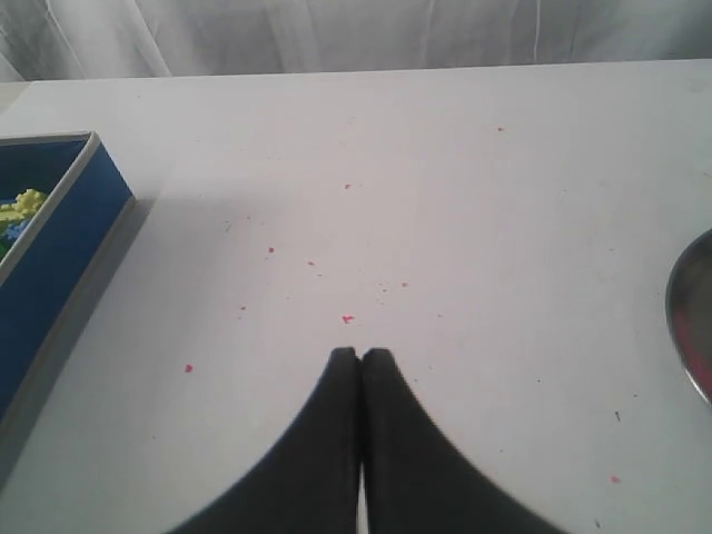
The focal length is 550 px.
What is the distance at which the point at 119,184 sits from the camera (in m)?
0.586

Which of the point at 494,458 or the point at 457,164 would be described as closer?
the point at 494,458

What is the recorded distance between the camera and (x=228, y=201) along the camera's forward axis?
59.6 centimetres

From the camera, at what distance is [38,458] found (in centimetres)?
41.0

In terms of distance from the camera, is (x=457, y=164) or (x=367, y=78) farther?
(x=367, y=78)

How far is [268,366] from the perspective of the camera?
1.464 feet

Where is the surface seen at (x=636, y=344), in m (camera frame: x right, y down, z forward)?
(0.212, 0.077, 0.416)

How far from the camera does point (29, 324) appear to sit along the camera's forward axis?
46.0 cm

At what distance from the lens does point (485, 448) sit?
377 millimetres

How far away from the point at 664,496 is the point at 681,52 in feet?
2.053

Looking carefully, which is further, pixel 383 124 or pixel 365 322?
pixel 383 124

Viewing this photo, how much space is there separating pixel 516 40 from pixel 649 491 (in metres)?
0.610

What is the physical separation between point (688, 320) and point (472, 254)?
17.3cm

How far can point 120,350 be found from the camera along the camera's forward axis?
1.547 ft

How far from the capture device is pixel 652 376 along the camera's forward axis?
0.397 m

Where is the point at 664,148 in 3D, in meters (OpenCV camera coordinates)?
(0.314, -0.095, 0.560)

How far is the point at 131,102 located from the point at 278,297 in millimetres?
448
